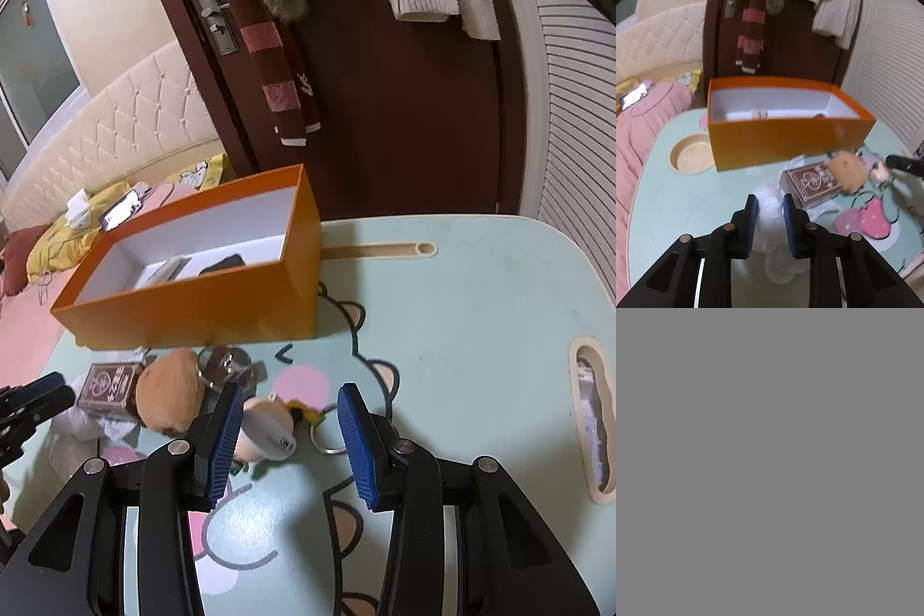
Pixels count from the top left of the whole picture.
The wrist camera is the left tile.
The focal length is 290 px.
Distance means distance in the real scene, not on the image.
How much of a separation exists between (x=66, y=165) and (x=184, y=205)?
1.092 meters

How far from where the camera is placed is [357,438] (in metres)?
0.081

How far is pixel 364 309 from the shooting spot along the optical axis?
196 millimetres

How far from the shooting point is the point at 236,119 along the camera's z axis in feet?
2.081

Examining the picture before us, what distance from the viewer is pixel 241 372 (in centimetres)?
16.5

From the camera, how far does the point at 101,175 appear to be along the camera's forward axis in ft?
2.643

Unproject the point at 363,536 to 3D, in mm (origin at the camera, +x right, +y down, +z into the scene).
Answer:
(28, 104, 103)

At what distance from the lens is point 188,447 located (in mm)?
70

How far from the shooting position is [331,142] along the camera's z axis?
0.647m

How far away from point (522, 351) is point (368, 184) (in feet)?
2.221

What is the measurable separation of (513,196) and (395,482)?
822 mm

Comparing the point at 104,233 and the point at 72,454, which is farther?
the point at 104,233

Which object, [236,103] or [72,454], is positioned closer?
[72,454]

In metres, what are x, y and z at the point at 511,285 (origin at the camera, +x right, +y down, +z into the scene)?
(0.149, -0.018, 0.177)

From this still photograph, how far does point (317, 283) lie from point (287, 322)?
0.154 feet

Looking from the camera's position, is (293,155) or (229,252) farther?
(293,155)

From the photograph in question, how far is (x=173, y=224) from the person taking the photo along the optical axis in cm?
26.5

